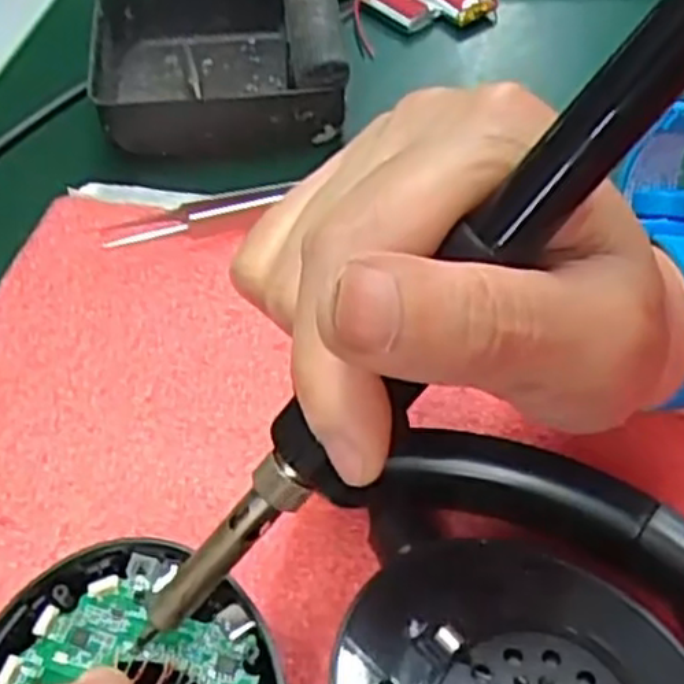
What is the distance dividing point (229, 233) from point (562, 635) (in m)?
0.174

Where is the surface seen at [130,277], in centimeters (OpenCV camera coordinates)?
(-6.9, -2.1, 31.0)

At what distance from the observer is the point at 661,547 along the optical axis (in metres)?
0.220

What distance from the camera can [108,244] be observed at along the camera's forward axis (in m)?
0.316

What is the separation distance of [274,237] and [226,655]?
3.75 inches

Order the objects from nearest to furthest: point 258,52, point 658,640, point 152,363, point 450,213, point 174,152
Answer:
point 450,213
point 658,640
point 152,363
point 174,152
point 258,52

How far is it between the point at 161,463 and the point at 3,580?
5.1cm

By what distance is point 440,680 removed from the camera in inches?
7.73

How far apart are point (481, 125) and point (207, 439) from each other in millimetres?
137

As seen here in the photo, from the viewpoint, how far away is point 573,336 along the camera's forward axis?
157 millimetres

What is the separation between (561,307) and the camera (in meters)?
0.156

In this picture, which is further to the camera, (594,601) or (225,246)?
(225,246)

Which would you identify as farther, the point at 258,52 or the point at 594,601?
the point at 258,52

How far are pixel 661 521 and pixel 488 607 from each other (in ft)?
0.156

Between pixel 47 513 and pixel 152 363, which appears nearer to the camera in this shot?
pixel 47 513

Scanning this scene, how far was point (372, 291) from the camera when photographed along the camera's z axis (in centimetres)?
14.4

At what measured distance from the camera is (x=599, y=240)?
17.4cm

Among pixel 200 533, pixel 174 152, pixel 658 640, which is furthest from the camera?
pixel 174 152

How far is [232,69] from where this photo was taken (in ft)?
1.291

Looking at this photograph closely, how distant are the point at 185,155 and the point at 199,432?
0.129m

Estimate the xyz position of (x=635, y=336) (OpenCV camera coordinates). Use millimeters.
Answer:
(51, -1, 165)

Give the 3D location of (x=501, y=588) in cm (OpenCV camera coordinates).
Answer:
(3.6, 5.5, 21.1)

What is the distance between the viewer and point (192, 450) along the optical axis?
0.269 meters
